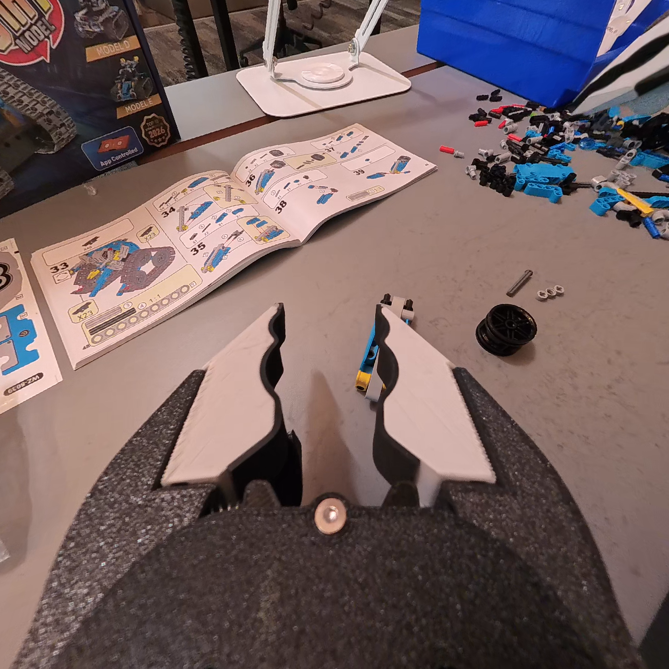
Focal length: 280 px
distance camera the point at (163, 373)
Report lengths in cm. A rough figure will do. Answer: 18 centimeters
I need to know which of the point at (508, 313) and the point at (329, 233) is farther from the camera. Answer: the point at (329, 233)
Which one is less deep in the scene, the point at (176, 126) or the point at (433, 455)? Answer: the point at (433, 455)
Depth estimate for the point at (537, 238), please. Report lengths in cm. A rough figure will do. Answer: 25 centimeters
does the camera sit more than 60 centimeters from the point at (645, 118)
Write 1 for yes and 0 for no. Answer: 0
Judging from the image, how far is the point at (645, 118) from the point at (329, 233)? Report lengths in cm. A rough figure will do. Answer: 45 centimeters
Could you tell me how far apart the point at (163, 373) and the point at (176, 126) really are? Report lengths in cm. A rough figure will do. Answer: 34 centimeters
